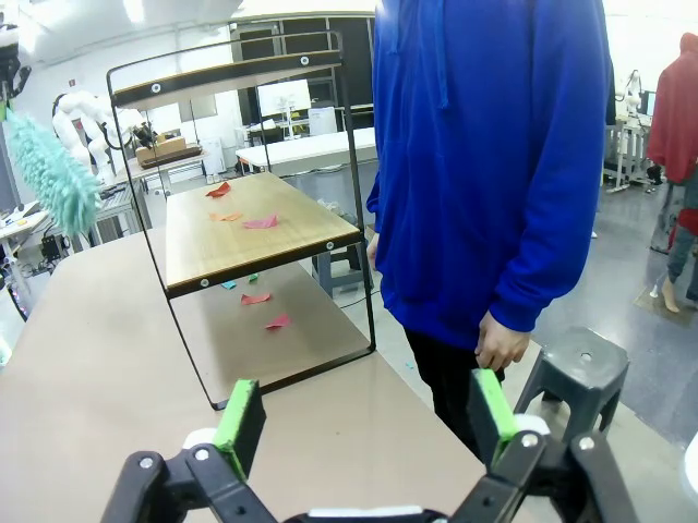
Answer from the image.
the surface at (299, 88) behind the surface at (184, 87) (depth) = 4.95 m
the surface at (632, 20) behind the surface at (159, 400) (depth) = 3.30 m
the surface at (290, 132) behind the surface at (364, 440) (depth) = 5.08 m
distance the surface at (249, 28) to the surface at (299, 88) = 2.31 m
3D dist the surface at (290, 132) to the surface at (184, 87) = 5.54 m
depth at the surface at (249, 28) = 6.10 m
